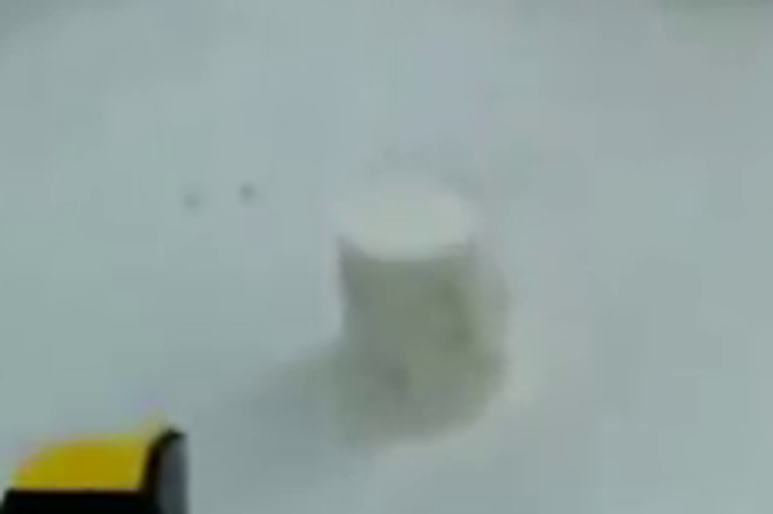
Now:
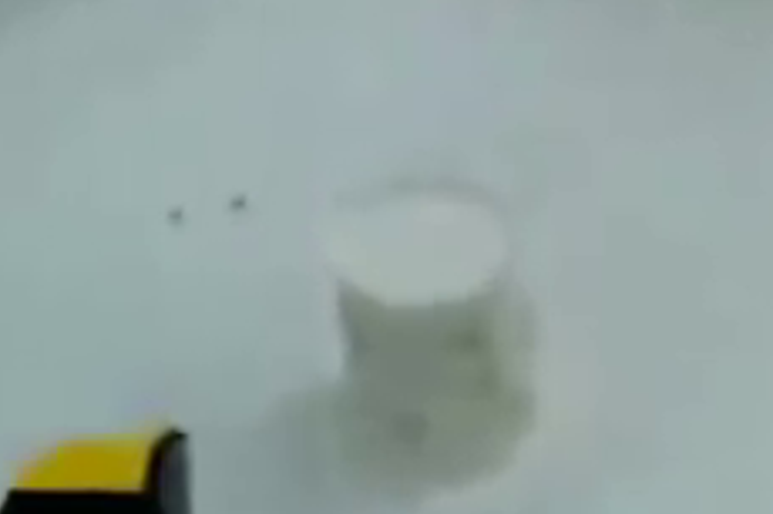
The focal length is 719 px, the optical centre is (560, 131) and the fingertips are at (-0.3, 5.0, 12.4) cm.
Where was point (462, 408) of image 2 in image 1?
[453, 394]
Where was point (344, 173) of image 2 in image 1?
[342, 172]
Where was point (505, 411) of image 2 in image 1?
[495, 397]
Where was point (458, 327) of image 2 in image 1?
[449, 317]
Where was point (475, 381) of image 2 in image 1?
[466, 368]
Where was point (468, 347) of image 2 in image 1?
[459, 337]
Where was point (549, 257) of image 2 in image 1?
[534, 253]
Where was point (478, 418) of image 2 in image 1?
[469, 404]
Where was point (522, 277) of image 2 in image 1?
[509, 271]
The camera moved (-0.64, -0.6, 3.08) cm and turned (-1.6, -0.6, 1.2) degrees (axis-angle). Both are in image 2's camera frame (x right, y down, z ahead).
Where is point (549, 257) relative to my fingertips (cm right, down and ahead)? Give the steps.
Match in image 1: (534, 253)
Lens distortion: small
Without the rotation = (534, 253) rotated by (1.6, 0.6, -1.2) degrees = (544, 233)
Disparity in y = 233 − 257 = -24 px
Pixels from centre = 233 − 131 = 102 px
Depth = (focal length × move down − pixels from centre × move ahead) / disparity = (719 × (-0.6) − 102 × 3.08) / (-24) = (-431.4 − 314.16) / (-24) = -745.56 / (-24) = 31.1 cm
Right of the camera = (x − centre x) × depth / focal length = (549 − 560) × 31.1 / 719 = -0.5 cm
Down from the camera = (y − centre y) × depth / focal length = (257 − 131) × 31.1 / 719 = 5.5 cm
From the fingertips = (right, down, depth) − fingertips = (-0.5, 5.5, 31.1) − (-0.3, 5.0, 12.4) = (-0.2, 0.5, 18.7) cm
Is that point where the fingertips would close? no
